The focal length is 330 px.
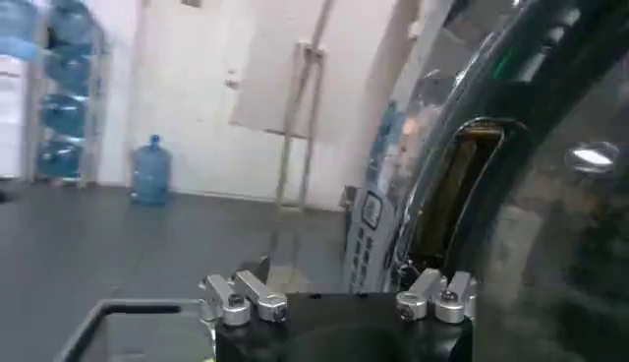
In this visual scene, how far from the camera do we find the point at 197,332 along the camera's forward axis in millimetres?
744
